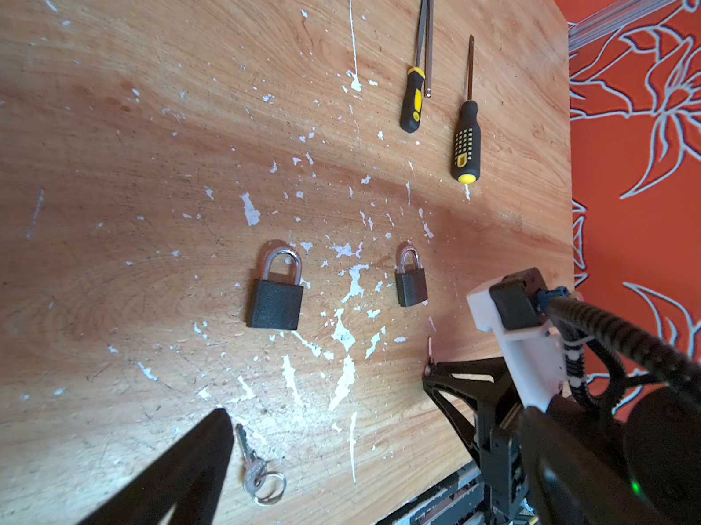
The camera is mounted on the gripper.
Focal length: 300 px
which is farther from the gripper fingertips, the small key seen at <253, 464> or the small dark padlock seen at <274, 299>?
A. the small key
B. the small dark padlock
A

From the camera's viewpoint, does the screwdriver seen at <468, 130> sit closer or farther than the small key seen at <253, 464>?
A. closer
B. farther
B

As seen in the picture, which way should the gripper move horizontally to close the gap between itself and the screwdriver seen at <468, 130>?
A. left
B. right
B

The small key seen at <253, 464> stays where it is. Does the screwdriver seen at <468, 130> need to move up or down in the image to get there?
A. up
B. down
B

